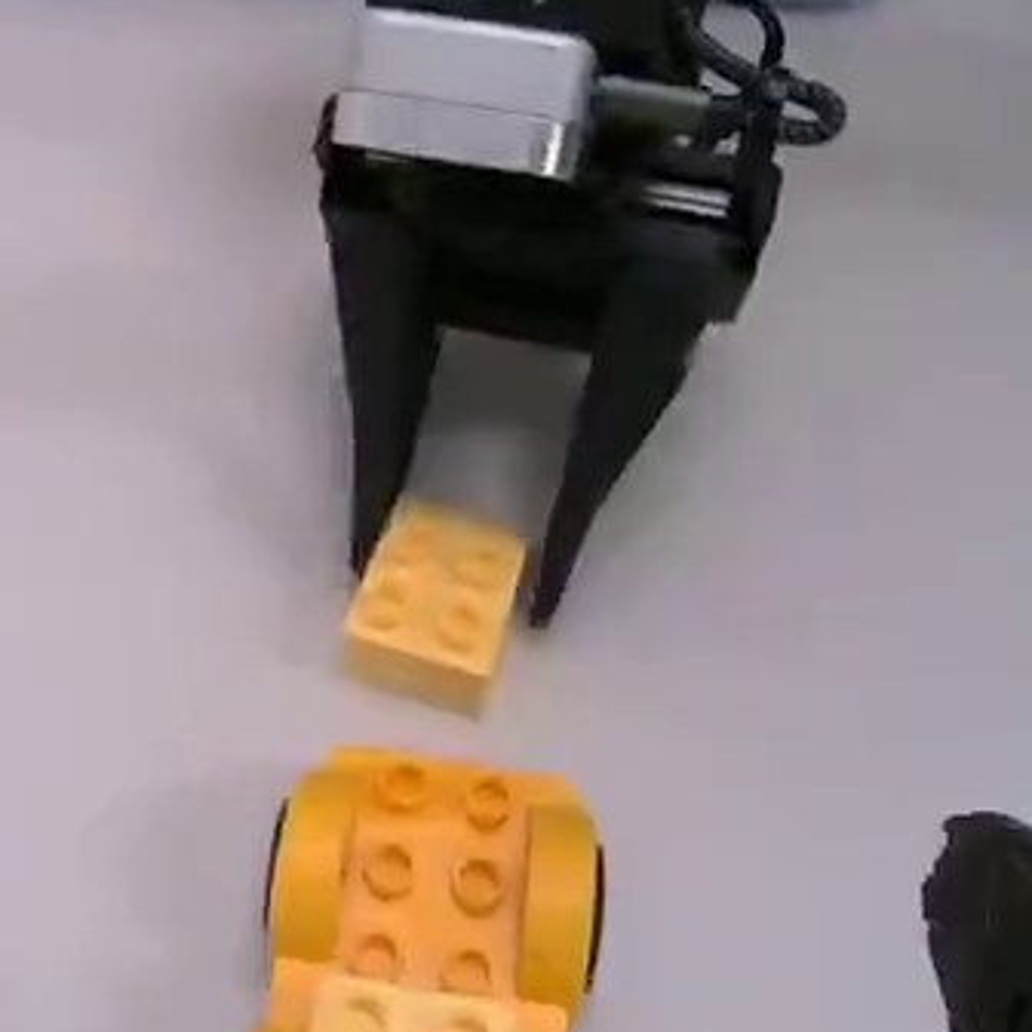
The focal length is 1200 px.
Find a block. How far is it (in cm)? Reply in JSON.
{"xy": [437, 585], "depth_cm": 25.8}
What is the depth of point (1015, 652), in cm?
26.7
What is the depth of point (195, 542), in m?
0.290
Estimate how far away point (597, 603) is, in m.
0.277
